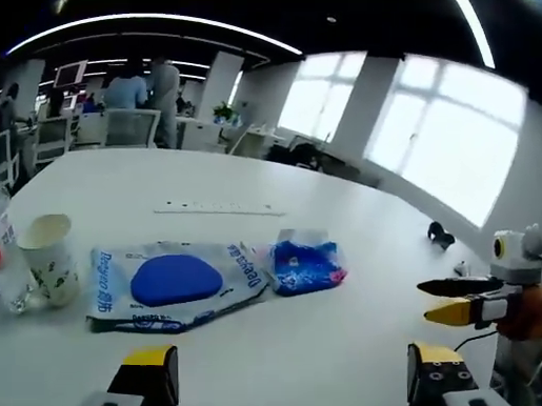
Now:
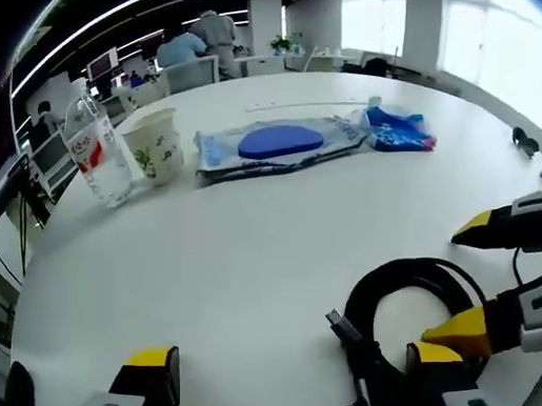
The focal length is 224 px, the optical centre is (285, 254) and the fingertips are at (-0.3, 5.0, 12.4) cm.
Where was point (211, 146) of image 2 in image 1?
[105, 274]
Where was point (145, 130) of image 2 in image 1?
[38, 252]
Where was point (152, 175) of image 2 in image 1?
[46, 295]
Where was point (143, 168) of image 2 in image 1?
[39, 285]
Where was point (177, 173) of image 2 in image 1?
[73, 297]
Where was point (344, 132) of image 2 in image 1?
[246, 274]
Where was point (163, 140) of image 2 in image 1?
[55, 266]
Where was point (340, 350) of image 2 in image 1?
out of view
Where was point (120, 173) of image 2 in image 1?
[20, 278]
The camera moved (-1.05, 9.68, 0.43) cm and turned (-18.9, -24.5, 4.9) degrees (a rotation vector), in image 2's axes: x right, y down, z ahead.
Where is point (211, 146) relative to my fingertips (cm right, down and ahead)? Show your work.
In image 1: (105, 274)
Lens distortion: too large to triangulate
Depth by eye: about 24.8 cm
Right of the camera: about -9.5 cm
Down from the camera: about -13.6 cm
From the fingertips = (right, down, depth) - fingertips = (-9.5, -13.6, 24.8) - (-0.3, 5.0, 12.4) = (-9.2, -18.6, 12.4) cm
Between the fingers? no
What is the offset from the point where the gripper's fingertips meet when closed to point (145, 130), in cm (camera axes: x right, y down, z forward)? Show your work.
In image 1: (38, 252)
Lens distortion: too large to triangulate
Depth by eye: about 17.1 cm
Right of the camera: about -14.5 cm
Down from the camera: about -12.8 cm
From the fingertips = (right, down, depth) - fingertips = (-14.5, -12.8, 17.1) - (-0.3, 5.0, 12.4) = (-14.2, -17.8, 4.7) cm
Between the fingers? no
